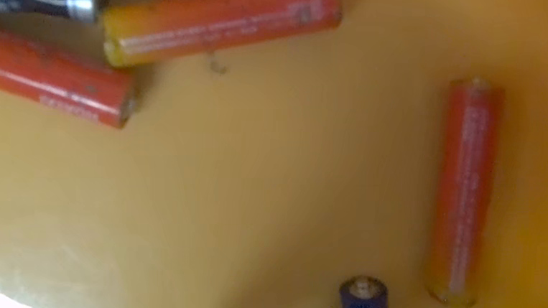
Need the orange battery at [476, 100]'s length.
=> Approximately 0.045 m.
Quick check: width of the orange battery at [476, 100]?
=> Somewhere near 0.011 m.
